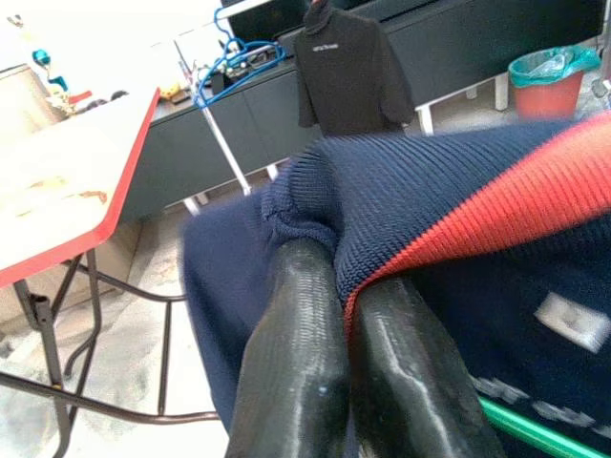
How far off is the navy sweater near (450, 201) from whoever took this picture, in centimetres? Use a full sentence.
The navy sweater near (450, 201) lies at roughly 6.1 cm from the camera.
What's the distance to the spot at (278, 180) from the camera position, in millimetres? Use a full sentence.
The z-distance from the camera to the spot at (278, 180) is 91 mm.
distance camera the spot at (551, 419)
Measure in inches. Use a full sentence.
The camera sees the spot at (551, 419) at a depth of 3.6 in.
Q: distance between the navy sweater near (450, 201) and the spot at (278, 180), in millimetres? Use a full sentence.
The real-world distance between the navy sweater near (450, 201) and the spot at (278, 180) is approximately 43 mm.
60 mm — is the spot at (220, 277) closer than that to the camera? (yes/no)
no
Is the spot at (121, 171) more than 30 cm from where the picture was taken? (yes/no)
yes
